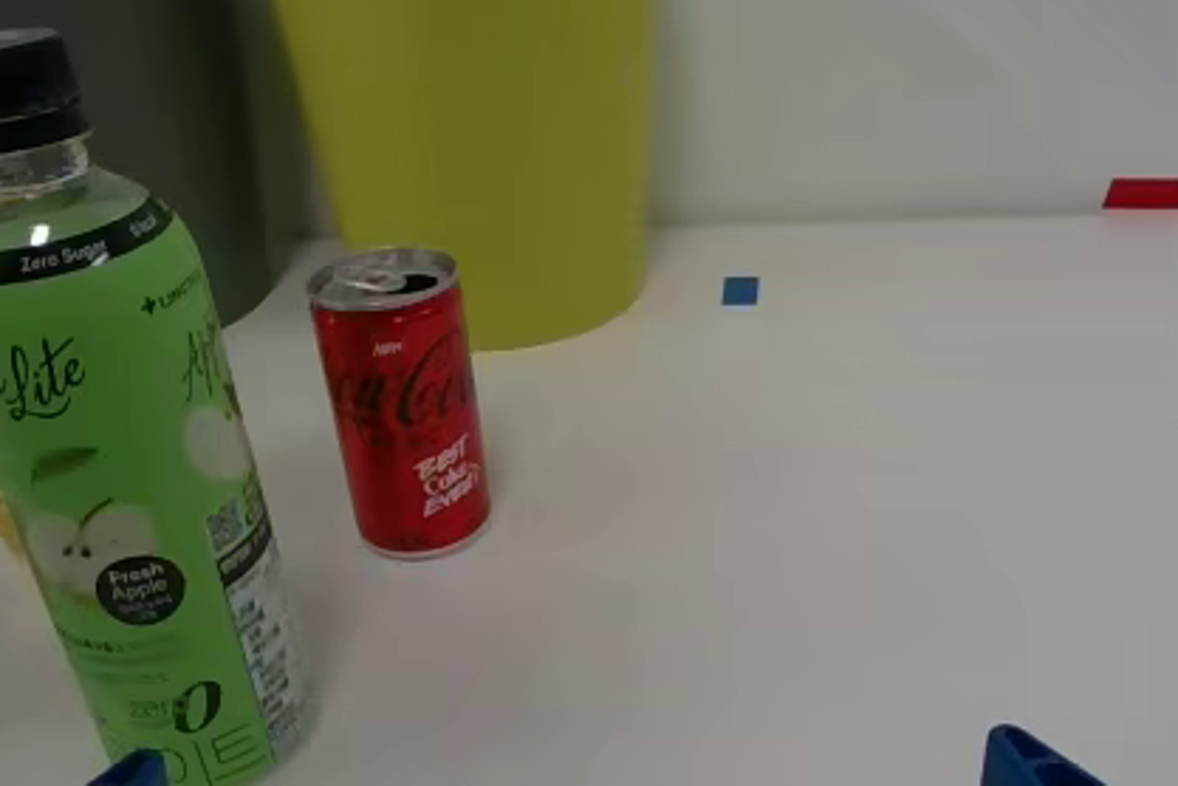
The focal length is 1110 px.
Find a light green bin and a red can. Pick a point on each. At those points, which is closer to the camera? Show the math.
Light green bin: pixel (470, 66), depth ≈ 48.0 cm
Red can: pixel (411, 408), depth ≈ 37.8 cm
Comparison: 37.8 < 48.0
Closer to the camera: red can
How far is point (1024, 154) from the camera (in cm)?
63.4
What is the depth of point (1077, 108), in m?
0.617
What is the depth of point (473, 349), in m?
0.559
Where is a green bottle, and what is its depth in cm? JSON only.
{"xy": [128, 479], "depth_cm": 26.4}
